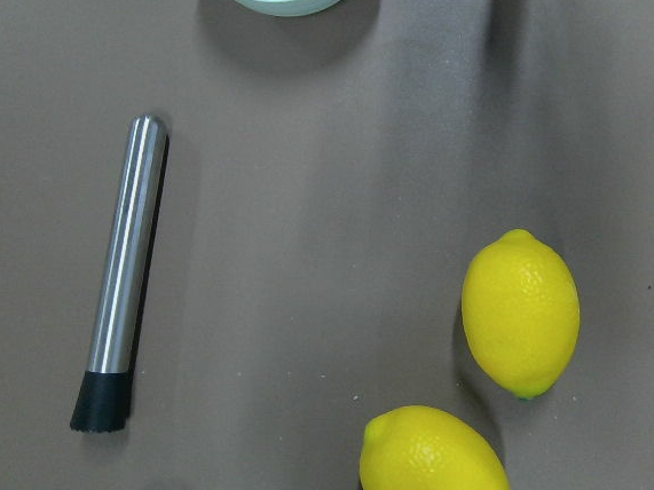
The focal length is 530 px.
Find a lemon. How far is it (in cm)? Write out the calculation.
Position in the image: (520, 311)
Endpoints: (470, 262), (568, 360)
Apparent size = sqrt((568 - 470)**2 + (360 - 262)**2) = 139 px
Physical size ~ 7.3 cm
Depth = focal length * physical size / apparent size = 530 * 7.3 / 139 = 27.8 cm
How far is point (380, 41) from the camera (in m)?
0.377
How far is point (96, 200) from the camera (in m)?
0.376
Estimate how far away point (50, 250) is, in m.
0.373
